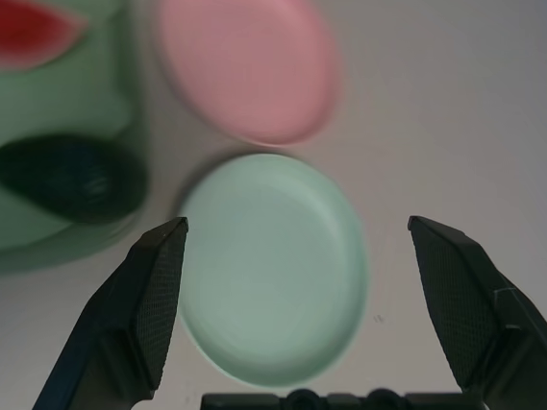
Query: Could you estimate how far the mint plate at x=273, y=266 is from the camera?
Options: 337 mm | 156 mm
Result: 337 mm
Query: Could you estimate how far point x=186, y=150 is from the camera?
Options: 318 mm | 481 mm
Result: 318 mm
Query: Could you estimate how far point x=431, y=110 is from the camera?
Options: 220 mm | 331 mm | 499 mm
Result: 499 mm
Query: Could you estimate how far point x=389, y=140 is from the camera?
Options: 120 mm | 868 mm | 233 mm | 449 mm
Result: 449 mm
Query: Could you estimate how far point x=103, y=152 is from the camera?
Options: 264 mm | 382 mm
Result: 264 mm
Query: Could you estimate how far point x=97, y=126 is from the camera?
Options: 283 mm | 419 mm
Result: 283 mm
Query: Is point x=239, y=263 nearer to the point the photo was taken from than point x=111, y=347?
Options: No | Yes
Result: No
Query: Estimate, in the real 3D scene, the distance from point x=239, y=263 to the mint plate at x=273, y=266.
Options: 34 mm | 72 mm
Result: 34 mm
